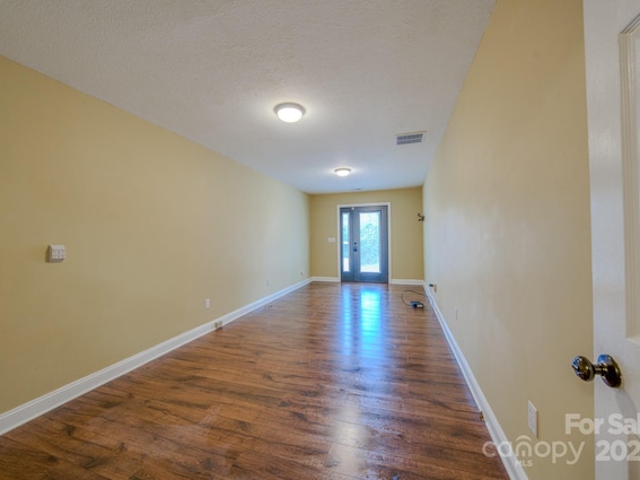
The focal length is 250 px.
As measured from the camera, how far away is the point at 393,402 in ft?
6.09

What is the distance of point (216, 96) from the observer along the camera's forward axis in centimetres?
220

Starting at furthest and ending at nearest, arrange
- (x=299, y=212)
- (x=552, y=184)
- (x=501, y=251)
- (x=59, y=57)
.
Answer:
(x=299, y=212) → (x=59, y=57) → (x=501, y=251) → (x=552, y=184)

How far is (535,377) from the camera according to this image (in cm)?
105

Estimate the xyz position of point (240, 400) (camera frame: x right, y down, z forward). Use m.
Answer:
(-0.60, 1.21, 1.92)

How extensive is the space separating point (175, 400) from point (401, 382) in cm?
179

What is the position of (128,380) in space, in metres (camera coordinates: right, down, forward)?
(-1.69, 1.23, 2.23)

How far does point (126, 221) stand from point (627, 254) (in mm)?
3128

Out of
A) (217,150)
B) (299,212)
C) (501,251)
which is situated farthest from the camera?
(299,212)

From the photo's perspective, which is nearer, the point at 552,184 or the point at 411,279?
the point at 552,184

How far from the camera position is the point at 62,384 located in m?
1.93

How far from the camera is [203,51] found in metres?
1.69

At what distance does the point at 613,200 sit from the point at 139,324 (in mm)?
3244

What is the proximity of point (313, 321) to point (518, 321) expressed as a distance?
9.42 ft

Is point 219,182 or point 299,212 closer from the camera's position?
point 219,182

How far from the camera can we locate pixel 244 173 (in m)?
4.18

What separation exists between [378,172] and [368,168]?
33cm

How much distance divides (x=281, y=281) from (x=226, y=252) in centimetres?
194

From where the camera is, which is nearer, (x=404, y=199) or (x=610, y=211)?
(x=610, y=211)

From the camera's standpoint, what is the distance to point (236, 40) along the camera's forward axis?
1592 mm

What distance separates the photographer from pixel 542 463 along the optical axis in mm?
1011

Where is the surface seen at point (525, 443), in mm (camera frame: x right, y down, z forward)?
(933, 923, 1145)

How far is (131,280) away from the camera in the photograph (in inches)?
96.5
